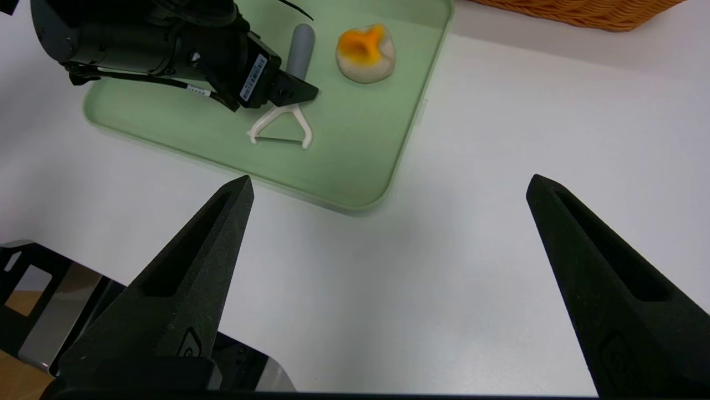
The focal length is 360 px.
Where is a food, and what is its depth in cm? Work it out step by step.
Position in the image: (366, 54)
Endpoints: (337, 61), (394, 49)
Size in pixels = √((394 - 337)² + (61 - 49)²) = 58 px
Physical size ≈ 5.8 cm
Distance from the camera = focal length · physical size / size in pixels = 360 · 5.8 / 58 = 36.0 cm
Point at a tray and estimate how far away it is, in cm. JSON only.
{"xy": [339, 173], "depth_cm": 35.7}
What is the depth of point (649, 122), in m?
0.33
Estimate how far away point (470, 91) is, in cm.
36.3
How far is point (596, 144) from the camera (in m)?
0.33
